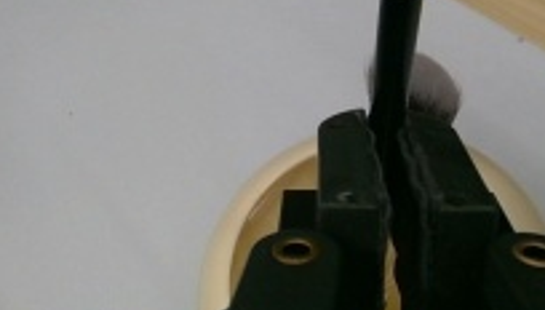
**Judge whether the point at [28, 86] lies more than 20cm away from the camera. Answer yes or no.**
yes

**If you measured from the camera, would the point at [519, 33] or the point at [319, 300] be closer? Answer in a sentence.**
The point at [319, 300] is closest.

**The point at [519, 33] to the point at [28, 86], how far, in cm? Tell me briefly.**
Approximately 29.3cm.

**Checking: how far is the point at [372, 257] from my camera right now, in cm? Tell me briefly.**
Roughly 7.9cm from the viewpoint.

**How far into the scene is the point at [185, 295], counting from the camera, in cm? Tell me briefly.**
26.6cm, roughly.

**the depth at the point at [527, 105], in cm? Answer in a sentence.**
It's roughly 27.7cm from the lens.

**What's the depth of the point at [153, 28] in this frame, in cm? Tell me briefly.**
Roughly 35.7cm from the viewpoint.

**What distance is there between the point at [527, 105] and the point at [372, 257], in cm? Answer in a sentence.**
My estimate is 23.2cm.

